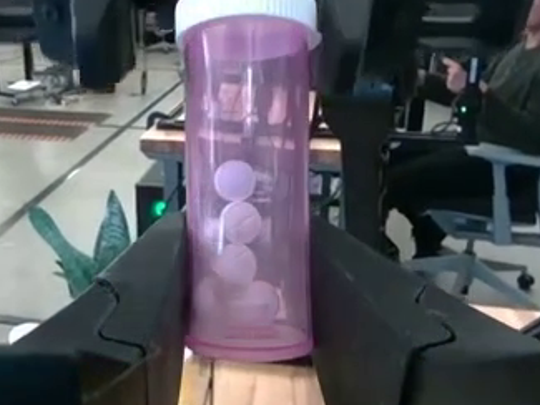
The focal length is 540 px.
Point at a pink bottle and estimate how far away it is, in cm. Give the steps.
Location: (245, 19)
Edge pixels: (187, 172), (307, 168)
Apparent span = √((307 − 187)² + (172 − 168)²) = 120 px
Actual span ≈ 2.1 cm
Distance = focal length × actual span ÷ apparent span = 540 × 2.1 ÷ 120 = 9.4 cm
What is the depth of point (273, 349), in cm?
8.9
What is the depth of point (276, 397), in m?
0.635
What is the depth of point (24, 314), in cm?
223.3
